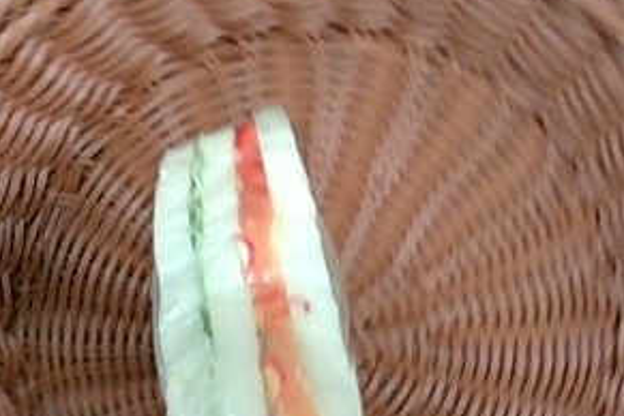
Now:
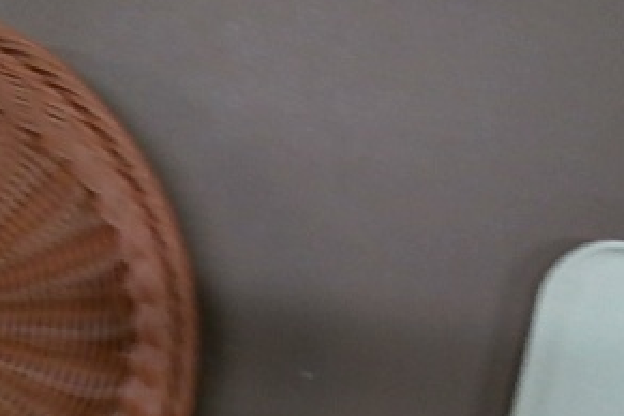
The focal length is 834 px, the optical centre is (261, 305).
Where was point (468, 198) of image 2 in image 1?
out of view
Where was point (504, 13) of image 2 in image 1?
out of view
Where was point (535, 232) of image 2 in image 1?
out of view
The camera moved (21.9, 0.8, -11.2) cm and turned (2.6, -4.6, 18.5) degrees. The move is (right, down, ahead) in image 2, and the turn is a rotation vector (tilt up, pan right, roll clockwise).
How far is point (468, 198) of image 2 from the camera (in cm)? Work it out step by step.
In image 1: out of view, so can't triangulate
Depth by eye ≈ 40.3 cm
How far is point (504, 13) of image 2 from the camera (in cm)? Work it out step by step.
In image 1: out of view, so can't triangulate
Depth by eye ≈ 39.0 cm
